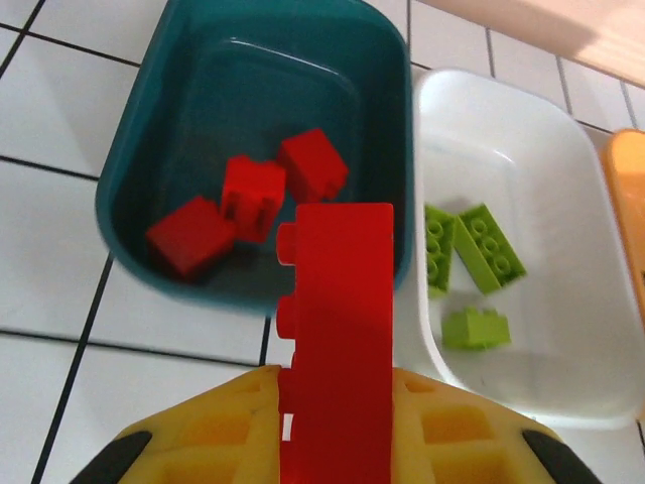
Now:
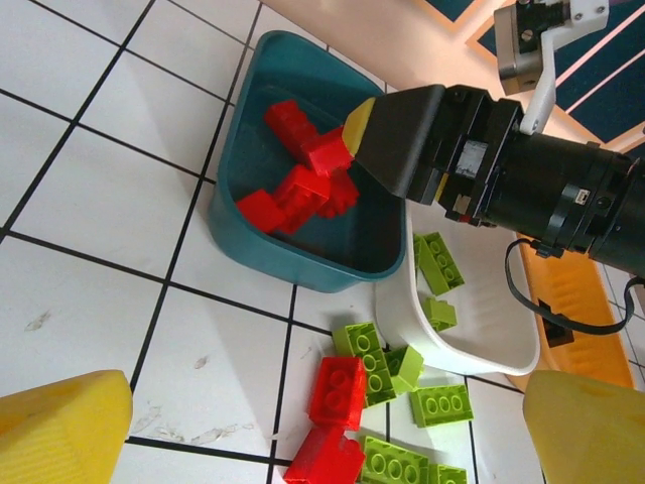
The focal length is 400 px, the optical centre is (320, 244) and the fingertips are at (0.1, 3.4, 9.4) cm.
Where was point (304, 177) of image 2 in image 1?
[244, 179]
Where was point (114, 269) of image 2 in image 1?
[9, 340]
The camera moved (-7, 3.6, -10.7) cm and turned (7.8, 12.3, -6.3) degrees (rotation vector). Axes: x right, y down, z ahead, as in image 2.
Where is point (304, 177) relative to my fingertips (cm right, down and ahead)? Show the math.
In image 1: (244, 179)
Lens distortion: small
Without the rotation = (244, 179) rotated by (-7.8, -12.3, 6.3) degrees = (157, 219)
Shift in x = 157 - 304 = -147 px
Pixels from centre = 157 - 320 = -163 px
Depth = (focal length × move right - pixels from centre × move ahead) / shift = (400 × (-7) - (-163) × (-10.7)) / (-147) = (-2800 - 1744.1) / (-147) = -4544.1 / (-147) = 30.9 cm
Right of the camera = (x - centre x) × depth / focal length = (304 - 320) × 30.9 / 400 = -1.2 cm
Down from the camera = (y - centre y) × depth / focal length = (177 - 244) × 30.9 / 400 = -5.2 cm
From the fingertips = (right, down, depth) - fingertips = (-1.2, -5.2, 30.9) - (0.1, 3.4, 9.4) = (-1.3, -8.6, 21.5) cm
Between the fingers? no
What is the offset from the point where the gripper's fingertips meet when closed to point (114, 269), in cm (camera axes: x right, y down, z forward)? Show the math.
In image 1: (9, 340)
Lens distortion: small
Without the rotation = (9, 340) rotated by (-7.8, -12.3, 6.3) degrees = (-195, 380)
Shift in x = -195 - 114 = -309 px
Pixels from centre = -195 - 320 = -515 px
Depth = (focal length × move right - pixels from centre × move ahead) / shift = (400 × (-7) - (-515) × (-10.7)) / (-309) = (-2800 - 5510.5) / (-309) = -8310.5 / (-309) = 26.9 cm
Right of the camera = (x - centre x) × depth / focal length = (114 - 320) × 26.9 / 400 = -13.9 cm
Down from the camera = (y - centre y) × depth / focal length = (269 - 244) × 26.9 / 400 = 1.7 cm
From the fingertips = (right, down, depth) - fingertips = (-13.9, 1.7, 26.9) - (0.1, 3.4, 9.4) = (-14.0, -1.7, 17.5) cm
Between the fingers? no
